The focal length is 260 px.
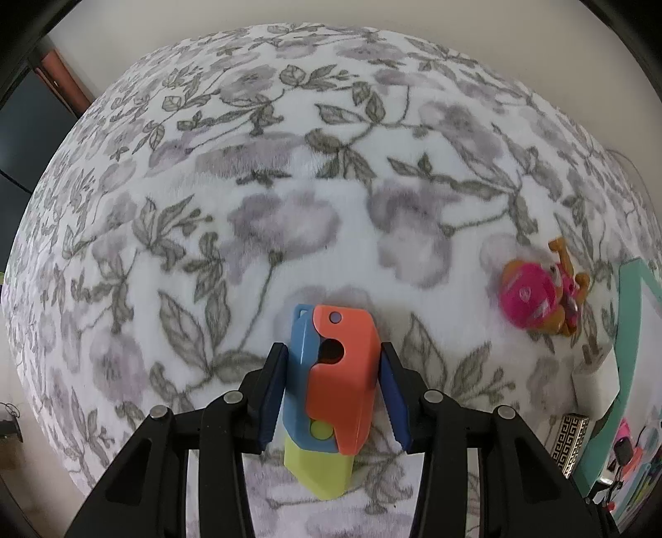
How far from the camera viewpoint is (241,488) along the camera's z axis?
44 millimetres

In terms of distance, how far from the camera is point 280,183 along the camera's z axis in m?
0.15

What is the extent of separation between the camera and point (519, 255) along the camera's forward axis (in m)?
0.13

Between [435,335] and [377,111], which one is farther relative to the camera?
[377,111]

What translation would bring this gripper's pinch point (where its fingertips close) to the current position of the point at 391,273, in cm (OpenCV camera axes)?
(3.4, -4.1, 0.6)

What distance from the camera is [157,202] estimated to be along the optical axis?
6.14 inches

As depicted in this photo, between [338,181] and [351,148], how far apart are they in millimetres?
30

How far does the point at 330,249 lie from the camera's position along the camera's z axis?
0.463 feet

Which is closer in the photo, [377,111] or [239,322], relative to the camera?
[239,322]

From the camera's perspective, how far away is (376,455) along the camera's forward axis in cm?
11.5

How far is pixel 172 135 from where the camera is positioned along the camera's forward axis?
0.18 m

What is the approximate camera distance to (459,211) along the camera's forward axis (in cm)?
14.2

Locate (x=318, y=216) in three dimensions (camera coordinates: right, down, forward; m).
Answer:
(-0.007, -0.040, 0.145)

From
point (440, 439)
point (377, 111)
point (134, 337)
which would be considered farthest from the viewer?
point (377, 111)

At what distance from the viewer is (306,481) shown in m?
0.10

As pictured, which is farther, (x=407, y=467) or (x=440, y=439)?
(x=407, y=467)

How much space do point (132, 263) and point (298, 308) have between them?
13.7 cm

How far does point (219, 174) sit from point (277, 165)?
0.144 ft

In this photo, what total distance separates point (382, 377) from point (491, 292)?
0.09 m

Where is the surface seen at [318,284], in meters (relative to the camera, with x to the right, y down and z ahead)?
(-0.006, 0.000, 0.137)

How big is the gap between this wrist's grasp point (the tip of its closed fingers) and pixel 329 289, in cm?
3.3

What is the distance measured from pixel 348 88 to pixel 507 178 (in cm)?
15.0

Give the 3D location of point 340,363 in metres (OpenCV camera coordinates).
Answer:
(0.004, 0.032, 0.102)

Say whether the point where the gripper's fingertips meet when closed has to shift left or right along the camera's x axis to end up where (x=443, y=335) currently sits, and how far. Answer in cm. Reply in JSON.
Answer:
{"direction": "right", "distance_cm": 6.2}

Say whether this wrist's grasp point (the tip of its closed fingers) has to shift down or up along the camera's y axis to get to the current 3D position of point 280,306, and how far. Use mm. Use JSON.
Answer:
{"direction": "up", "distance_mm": 23}

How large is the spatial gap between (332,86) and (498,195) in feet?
0.54

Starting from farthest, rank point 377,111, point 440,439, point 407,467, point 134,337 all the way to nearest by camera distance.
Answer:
point 377,111 → point 134,337 → point 407,467 → point 440,439
